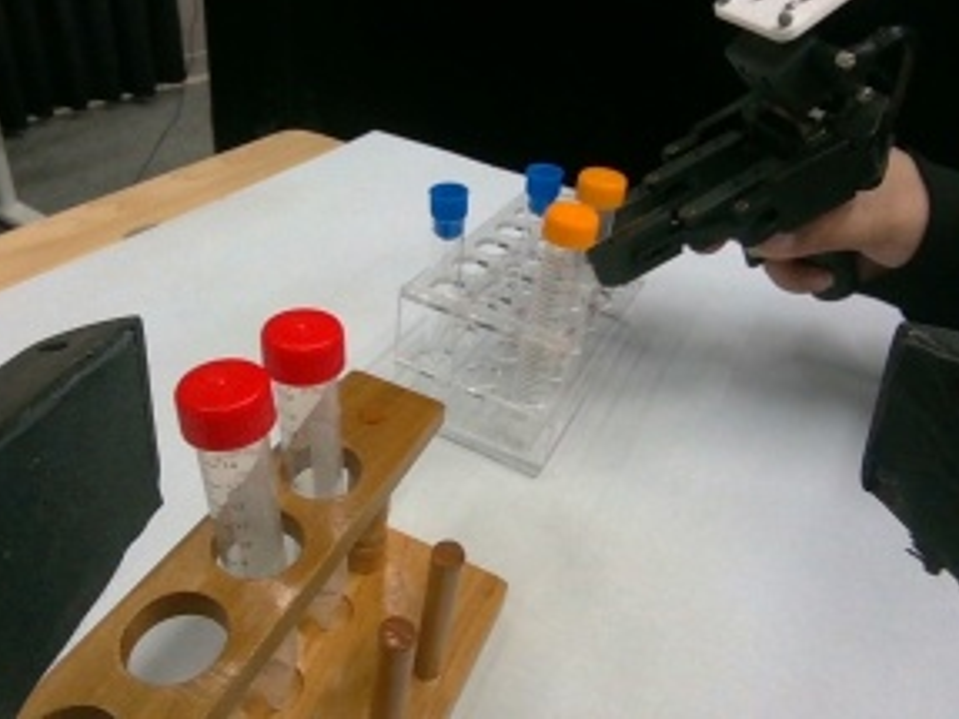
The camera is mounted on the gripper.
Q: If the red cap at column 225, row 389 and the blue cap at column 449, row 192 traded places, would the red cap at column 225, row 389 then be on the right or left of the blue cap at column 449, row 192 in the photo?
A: right
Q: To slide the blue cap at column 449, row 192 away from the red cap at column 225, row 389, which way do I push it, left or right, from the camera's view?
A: right
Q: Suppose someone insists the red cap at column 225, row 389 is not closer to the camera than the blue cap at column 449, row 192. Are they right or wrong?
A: wrong
